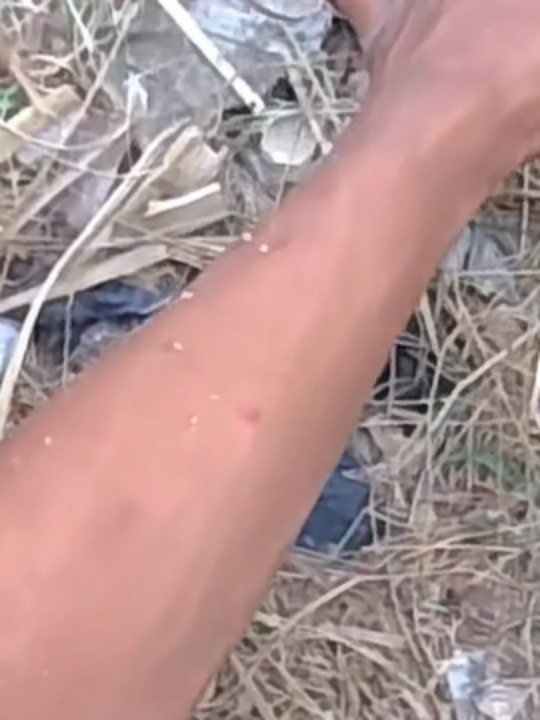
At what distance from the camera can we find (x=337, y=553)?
0.403m

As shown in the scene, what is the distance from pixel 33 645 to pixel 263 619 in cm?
21.6

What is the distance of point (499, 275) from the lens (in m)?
0.400

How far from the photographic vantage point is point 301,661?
1.346 feet

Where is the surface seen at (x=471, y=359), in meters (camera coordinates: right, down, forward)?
(0.070, 0.000, 0.398)

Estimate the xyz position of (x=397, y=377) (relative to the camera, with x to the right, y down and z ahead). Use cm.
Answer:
(4.5, 0.6, 40.1)

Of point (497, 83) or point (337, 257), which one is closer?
point (337, 257)

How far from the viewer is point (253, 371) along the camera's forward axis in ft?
0.812

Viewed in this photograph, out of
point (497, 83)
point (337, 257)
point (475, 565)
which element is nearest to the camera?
point (337, 257)

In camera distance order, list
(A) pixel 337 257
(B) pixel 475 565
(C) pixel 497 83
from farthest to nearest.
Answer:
(B) pixel 475 565 → (C) pixel 497 83 → (A) pixel 337 257

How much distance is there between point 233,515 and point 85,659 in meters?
0.044

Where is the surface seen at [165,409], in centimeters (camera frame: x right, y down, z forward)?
(-2.1, 1.0, 23.6)

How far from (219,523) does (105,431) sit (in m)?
0.029

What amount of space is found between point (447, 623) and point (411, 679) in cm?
2.4

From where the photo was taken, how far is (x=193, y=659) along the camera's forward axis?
23.0cm

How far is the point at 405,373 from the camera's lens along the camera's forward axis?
0.401 meters

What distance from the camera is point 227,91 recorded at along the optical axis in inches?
15.94

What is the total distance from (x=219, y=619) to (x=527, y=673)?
0.196 metres

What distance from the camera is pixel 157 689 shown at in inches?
8.74

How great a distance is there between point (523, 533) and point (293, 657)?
94 millimetres

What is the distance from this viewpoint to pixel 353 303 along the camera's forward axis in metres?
0.272

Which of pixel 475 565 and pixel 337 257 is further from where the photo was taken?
pixel 475 565
